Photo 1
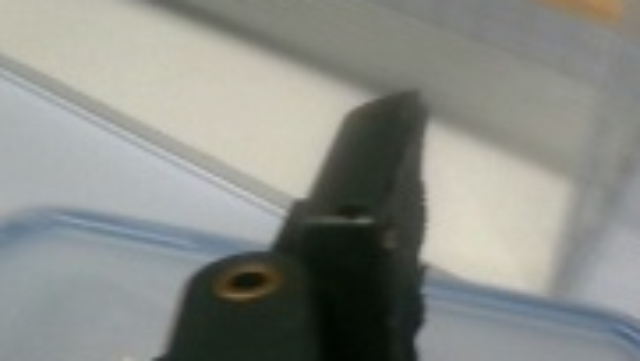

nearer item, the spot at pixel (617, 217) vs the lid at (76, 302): lid at (76, 302)
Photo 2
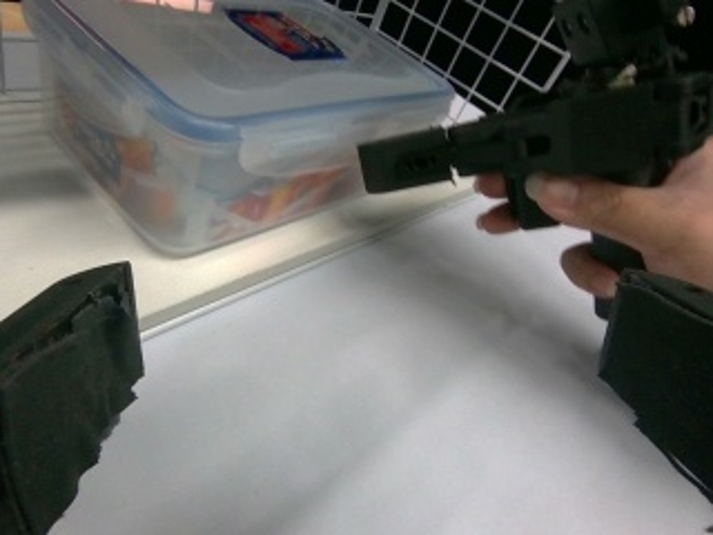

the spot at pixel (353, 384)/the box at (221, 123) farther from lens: spot at pixel (353, 384)
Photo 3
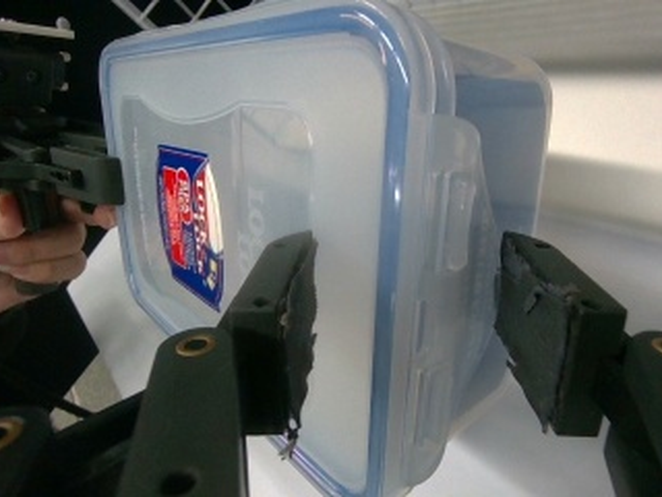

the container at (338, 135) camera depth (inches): 3.5
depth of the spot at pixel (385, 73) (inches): 3.1
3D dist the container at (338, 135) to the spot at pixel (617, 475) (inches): 3.0
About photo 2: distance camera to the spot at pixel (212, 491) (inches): 6.0
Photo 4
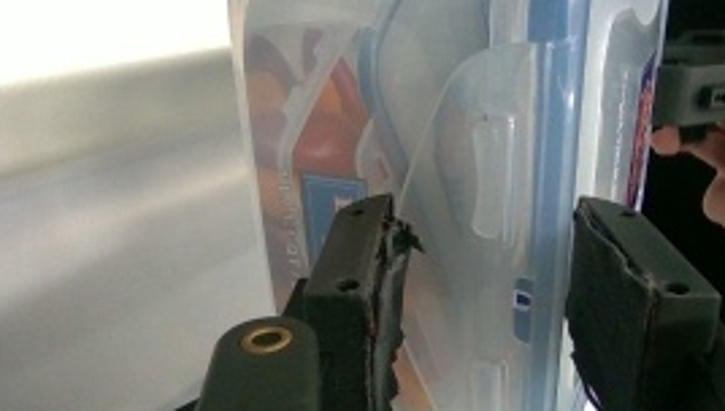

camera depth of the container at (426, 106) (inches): 4.3
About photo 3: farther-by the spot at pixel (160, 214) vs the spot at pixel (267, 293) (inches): 5.1
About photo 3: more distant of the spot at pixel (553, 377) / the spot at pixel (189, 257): spot at pixel (189, 257)
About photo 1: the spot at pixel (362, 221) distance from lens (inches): 2.9
